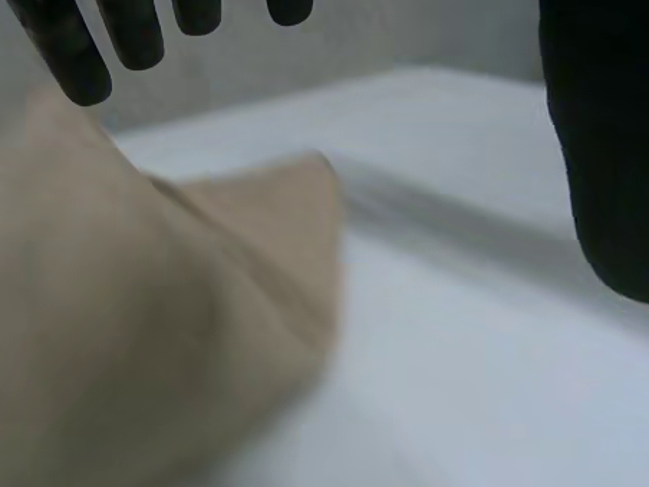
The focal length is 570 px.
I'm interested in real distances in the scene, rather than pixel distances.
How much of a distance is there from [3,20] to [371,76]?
57.7cm

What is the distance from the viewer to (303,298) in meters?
0.375

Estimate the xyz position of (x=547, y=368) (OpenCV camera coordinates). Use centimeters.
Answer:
(12.1, 6.8, 31.2)

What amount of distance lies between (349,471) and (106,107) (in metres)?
0.644

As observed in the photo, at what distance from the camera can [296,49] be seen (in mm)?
883

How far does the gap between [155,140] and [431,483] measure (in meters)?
0.614

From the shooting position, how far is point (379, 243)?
44.1cm

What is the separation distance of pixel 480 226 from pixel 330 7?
57.6 centimetres

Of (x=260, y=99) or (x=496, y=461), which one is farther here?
(x=260, y=99)

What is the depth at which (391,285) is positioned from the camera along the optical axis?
1.280ft

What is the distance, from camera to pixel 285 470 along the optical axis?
0.872 feet

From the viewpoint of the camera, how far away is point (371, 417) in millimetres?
290

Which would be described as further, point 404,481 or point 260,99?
point 260,99

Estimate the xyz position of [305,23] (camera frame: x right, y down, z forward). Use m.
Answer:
(-0.031, -0.347, 0.874)

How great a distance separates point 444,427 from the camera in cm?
28.2

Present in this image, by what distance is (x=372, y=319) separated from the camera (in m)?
0.360

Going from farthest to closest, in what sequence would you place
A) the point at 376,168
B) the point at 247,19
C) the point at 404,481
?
1. the point at 247,19
2. the point at 376,168
3. the point at 404,481
